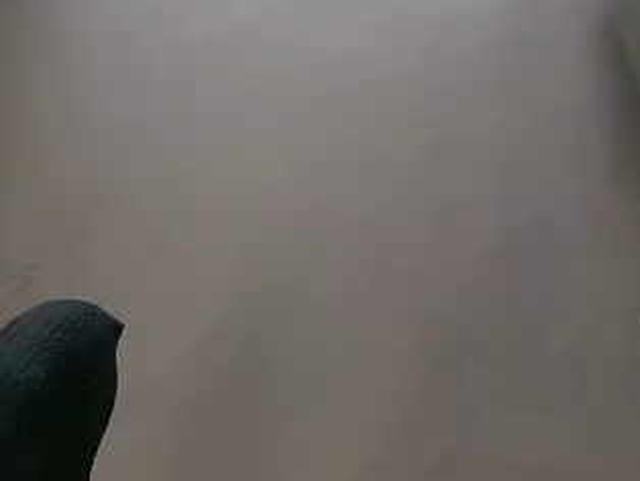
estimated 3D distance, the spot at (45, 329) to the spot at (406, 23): 126 millimetres
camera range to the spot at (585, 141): 159 millimetres
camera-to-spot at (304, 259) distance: 158 millimetres
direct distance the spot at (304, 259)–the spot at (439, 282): 26 millimetres
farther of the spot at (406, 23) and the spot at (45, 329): The spot at (406, 23)
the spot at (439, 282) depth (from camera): 150 millimetres
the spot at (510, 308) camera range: 144 millimetres
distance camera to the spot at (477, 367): 139 millimetres
